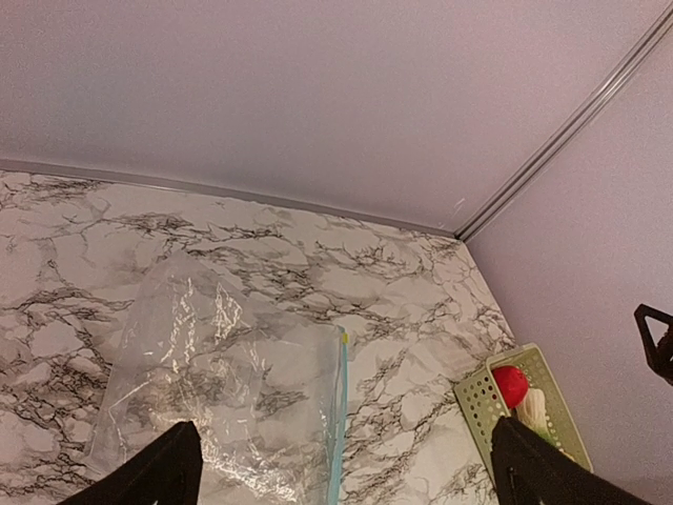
<question>Which is the more faraway one, the spot at pixel (384, 471) or the spot at pixel (334, 317)?</question>
<answer>spot at pixel (334, 317)</answer>
<question>Which is the more faraway one, the spot at pixel (164, 95) or the spot at pixel (364, 126)?</question>
<answer>spot at pixel (364, 126)</answer>
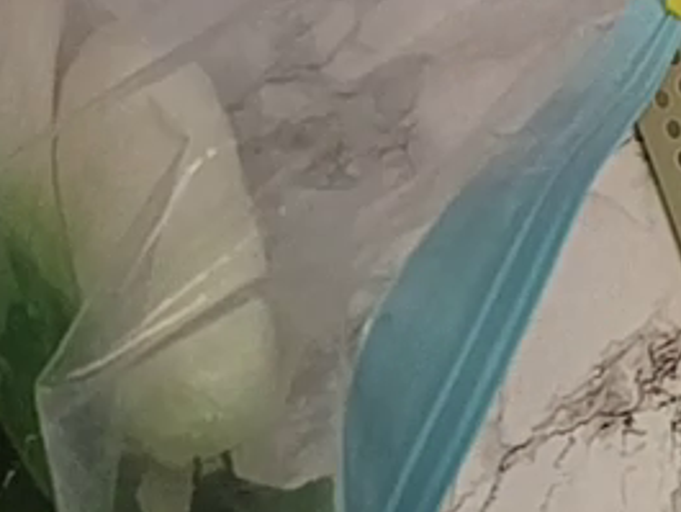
<question>Which is the more faraway one, the spot at pixel (664, 389) or the spot at pixel (217, 34)?</question>
<answer>spot at pixel (664, 389)</answer>
<question>Which is the more faraway one, the spot at pixel (96, 207) or the spot at pixel (615, 477)?</question>
<answer>spot at pixel (615, 477)</answer>
